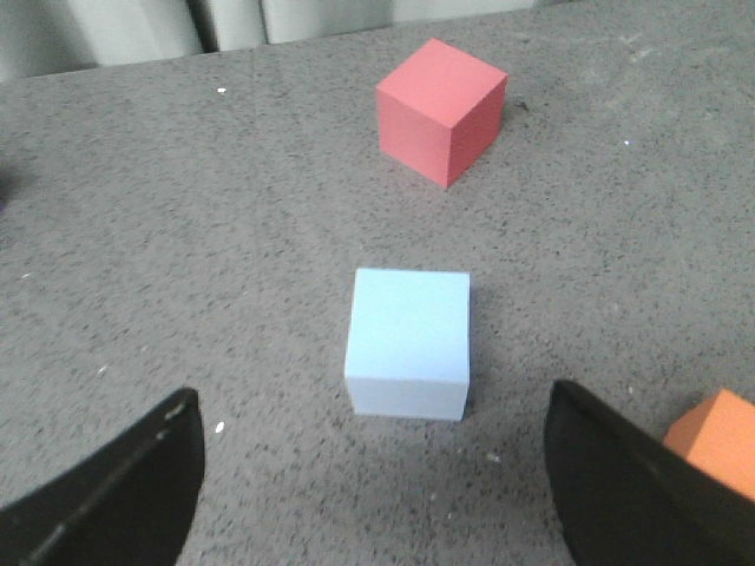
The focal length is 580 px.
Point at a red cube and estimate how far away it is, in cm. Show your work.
Location: (441, 100)
Edges: (405, 164), (469, 55)
Apparent size = sqrt((469 - 405)^2 + (164 - 55)^2) = 126 px
Actual size: about 8.2 cm
Distance = focal length * actual size / apparent size = 580 * 8.2 / 126 = 37.7 cm
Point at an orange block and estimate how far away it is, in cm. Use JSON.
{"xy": [714, 436], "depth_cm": 25.2}
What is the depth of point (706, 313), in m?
0.35
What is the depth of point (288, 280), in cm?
37.4
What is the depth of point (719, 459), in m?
0.25
